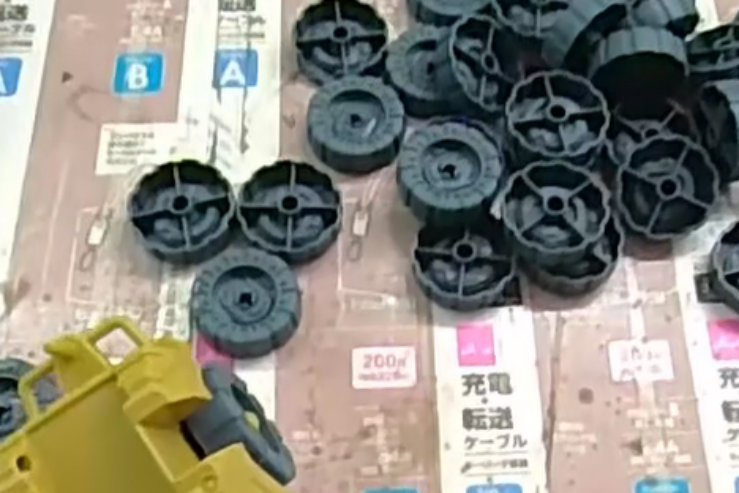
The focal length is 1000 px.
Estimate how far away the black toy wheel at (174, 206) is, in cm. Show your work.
Opposite edges: (127, 213), (235, 213)
Physical size ≈ 4.1 cm
Size in pixels = 235 − 127 = 108 px
Distance = focal length × physical size / size in pixels = 1000 × 4.1 / 108 = 38.0 cm
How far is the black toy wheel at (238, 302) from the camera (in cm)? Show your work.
Opposite edges: (245, 246), (245, 359)
Physical size ≈ 4.2 cm
Size in pixels = 359 − 246 = 113 px
Distance = focal length × physical size / size in pixels = 1000 × 4.2 / 113 = 37.2 cm
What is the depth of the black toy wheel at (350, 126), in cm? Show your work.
Opposite edges: (306, 125), (405, 125)
Physical size ≈ 4.0 cm
Size in pixels = 405 − 306 = 99 px
Distance = focal length × physical size / size in pixels = 1000 × 4.0 / 99 = 40.4 cm
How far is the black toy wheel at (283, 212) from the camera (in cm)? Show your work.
Opposite edges: (292, 160), (292, 265)
Physical size ≈ 4.0 cm
Size in pixels = 265 − 160 = 105 px
Distance = focal length × physical size / size in pixels = 1000 × 4.0 / 105 = 38.1 cm
